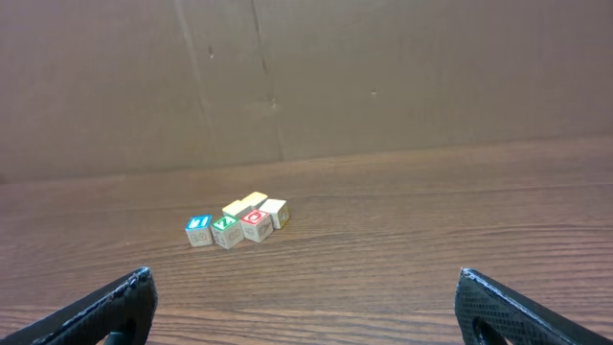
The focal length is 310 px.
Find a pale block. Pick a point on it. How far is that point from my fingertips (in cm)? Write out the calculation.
Where the fingertips would meet: pixel (303, 285), depth ≈ 9.5 cm
Pale block: pixel (275, 207), depth ≈ 43.3 cm
Ahead = object depth − fingertip depth = 43.3 − 9.5 = 33.8 cm
Right of the fingertips ≈ -3.9 cm
Down from the fingertips ≈ 1.5 cm
Straight-line distance = √(ahead² + right² + down²) = √(33.8² + (-3.9)² + 1.5²) = 34.1 cm
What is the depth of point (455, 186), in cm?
46.5
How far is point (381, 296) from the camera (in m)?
0.307
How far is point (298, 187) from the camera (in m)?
0.539
